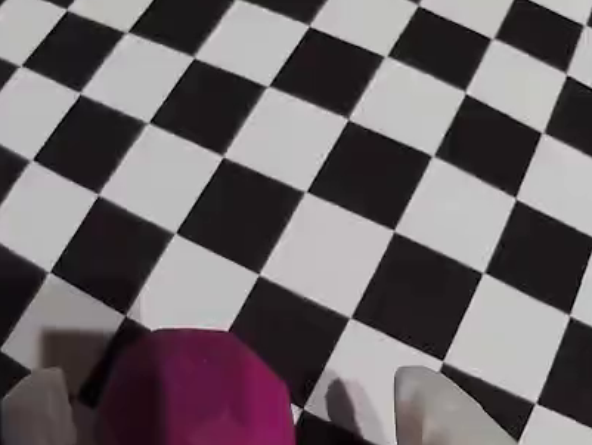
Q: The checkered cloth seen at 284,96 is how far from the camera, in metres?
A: 0.182 m
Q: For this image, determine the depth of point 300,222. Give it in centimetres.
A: 16.8 cm
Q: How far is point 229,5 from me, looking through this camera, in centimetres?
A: 19.5 cm
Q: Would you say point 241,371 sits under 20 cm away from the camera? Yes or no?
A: Yes
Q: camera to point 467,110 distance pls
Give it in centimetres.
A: 18.0 cm
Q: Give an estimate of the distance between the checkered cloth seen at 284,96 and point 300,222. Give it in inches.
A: 1.3 in
